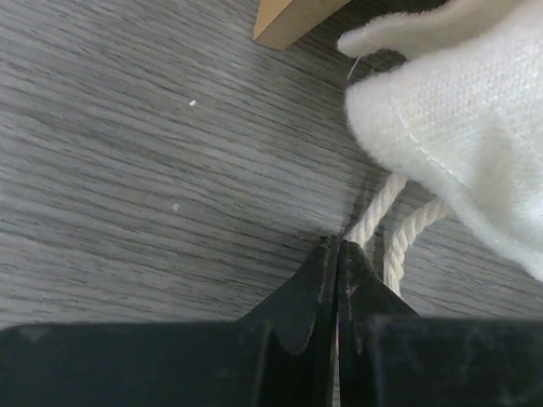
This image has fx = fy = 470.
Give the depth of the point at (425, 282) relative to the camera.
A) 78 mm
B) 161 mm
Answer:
B
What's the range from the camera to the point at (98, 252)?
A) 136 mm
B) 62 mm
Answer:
A
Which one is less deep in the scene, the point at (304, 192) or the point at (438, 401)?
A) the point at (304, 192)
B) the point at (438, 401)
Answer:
B
